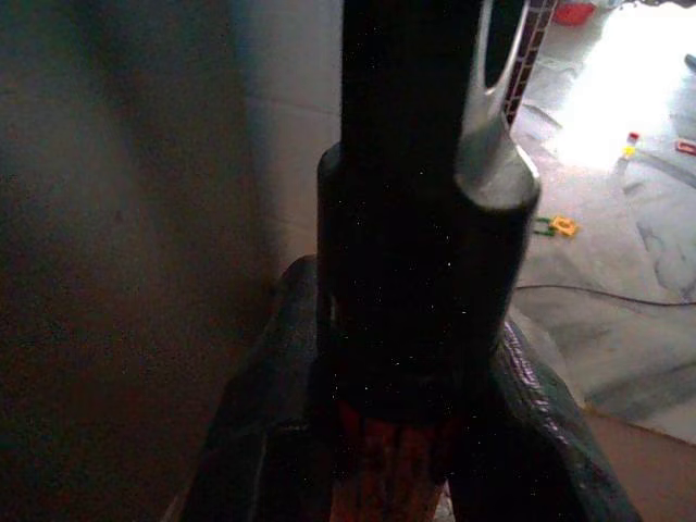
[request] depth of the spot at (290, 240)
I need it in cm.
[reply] Around 85.2 cm.
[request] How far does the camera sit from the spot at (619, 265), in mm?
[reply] Around 1161 mm.
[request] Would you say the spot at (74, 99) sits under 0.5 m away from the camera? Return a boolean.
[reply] True
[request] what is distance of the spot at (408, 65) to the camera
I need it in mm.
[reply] Around 56 mm.
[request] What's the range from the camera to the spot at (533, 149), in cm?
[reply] Around 153.7 cm.
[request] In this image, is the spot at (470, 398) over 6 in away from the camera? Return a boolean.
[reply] False
